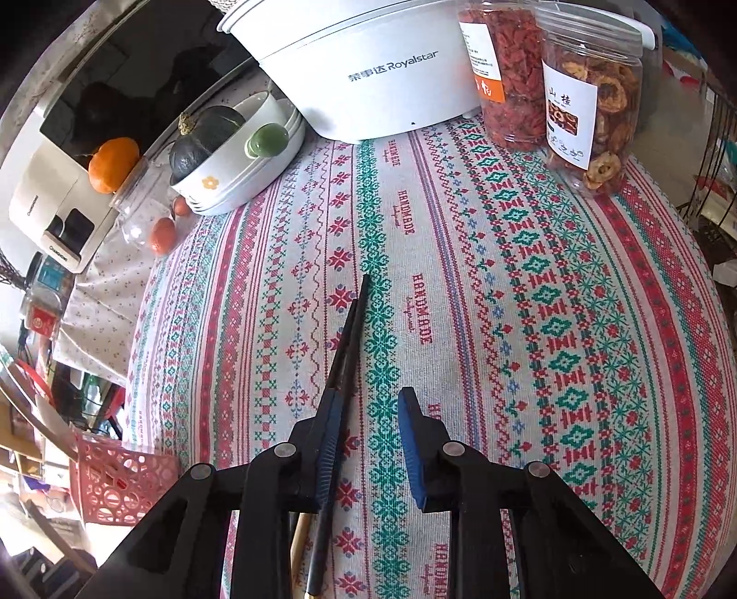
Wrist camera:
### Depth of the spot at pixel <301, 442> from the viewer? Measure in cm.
about 8.4 cm

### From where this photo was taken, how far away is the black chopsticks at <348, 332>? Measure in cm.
about 16.0 cm

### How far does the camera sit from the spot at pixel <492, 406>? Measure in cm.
about 11.7 cm

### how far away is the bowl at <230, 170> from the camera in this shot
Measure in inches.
about 8.4 in

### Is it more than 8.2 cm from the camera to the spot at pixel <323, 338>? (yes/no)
yes

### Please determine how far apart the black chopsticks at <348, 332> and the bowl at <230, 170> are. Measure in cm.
about 19.6 cm

